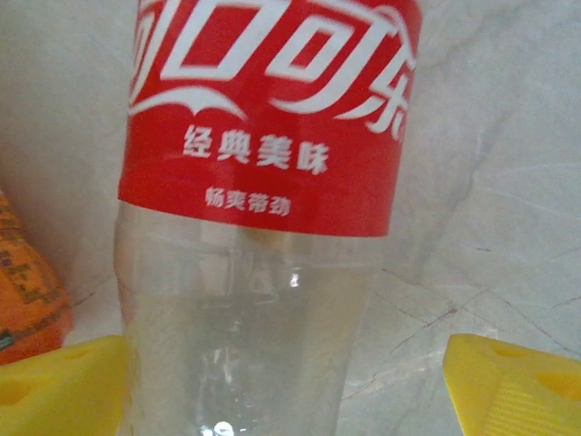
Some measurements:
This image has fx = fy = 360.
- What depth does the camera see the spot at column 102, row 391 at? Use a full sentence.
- The range from the camera to the spot at column 102, row 391 is 78 millimeters.
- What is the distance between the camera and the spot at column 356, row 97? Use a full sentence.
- The spot at column 356, row 97 is at a depth of 61 millimeters.
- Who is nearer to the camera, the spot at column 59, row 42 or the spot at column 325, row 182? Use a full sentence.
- Measured from the camera, the closer of the spot at column 59, row 42 and the spot at column 325, row 182 is the spot at column 325, row 182.
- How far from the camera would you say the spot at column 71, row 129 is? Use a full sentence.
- The range from the camera to the spot at column 71, row 129 is 116 millimeters.
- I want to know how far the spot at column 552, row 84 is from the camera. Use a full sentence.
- The z-distance from the camera to the spot at column 552, row 84 is 116 millimeters.
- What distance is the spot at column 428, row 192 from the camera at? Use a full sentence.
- The spot at column 428, row 192 has a depth from the camera of 119 millimeters.
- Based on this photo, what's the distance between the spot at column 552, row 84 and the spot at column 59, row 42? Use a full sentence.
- As the crow flies, the spot at column 552, row 84 to the spot at column 59, row 42 is 161 millimeters.
